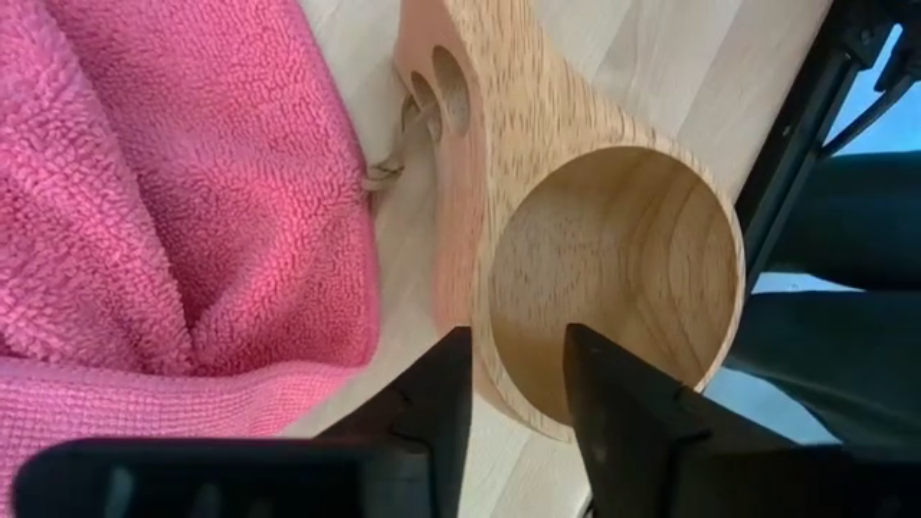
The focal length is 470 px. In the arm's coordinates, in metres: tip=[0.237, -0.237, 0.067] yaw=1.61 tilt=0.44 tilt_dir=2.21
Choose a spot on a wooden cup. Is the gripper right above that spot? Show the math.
Wooden cup: at (590, 238)
Where the gripper would land: (430, 300)
Offset right in the picture ≈ 0.049 m
Offset up in the picture ≈ 0.022 m
Picture right, in the arm's axes = (cos(yaw), sin(yaw)) = (cos(1.61), sin(1.61)) = (-0.039, 0.999)
Picture up, in the arm's axes = (-sin(yaw), cos(yaw)) = (-0.999, -0.039)
Move = offset right · picture right + offset up · picture up = 0.049 · (-0.039, 0.999) + 0.022 · (-0.999, -0.039) = (-0.024, 0.048) m
New position = tip + move = (0.237, -0.237) + (-0.024, 0.048) = (0.213, -0.189) m
Distance to move = √((-0.024)² + 0.048²) = 0.054 m
Lined up (within 0.02 m)? 0.054 ≥ 0.02, so no
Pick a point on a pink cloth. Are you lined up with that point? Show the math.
Pink cloth: at (190, 265)
Where the gripper would land: (430, 300)
Offset right in the picture ≈ -0.073 m
Offset up in the picture ≈ 0.017 m
Picture right, in the arm's axes = (cos(yaw), sin(yaw)) = (cos(1.61), sin(1.61)) = (-0.039, 0.999)
Picture up, in the arm's axes = (-sin(yaw), cos(yaw)) = (-0.999, -0.039)
Move = offset right · picture right + offset up · picture up = -0.073 · (-0.039, 0.999) + 0.017 · (-0.999, -0.039) = (-0.014, -0.074) m
New position = tip + move = (0.237, -0.237) + (-0.014, -0.074) = (0.223, -0.311) m
Distance to move = √((-0.014)² + (-0.074)²) = 0.075 m
Lined up (within 0.02 m)? 0.075 ≥ 0.02, so no
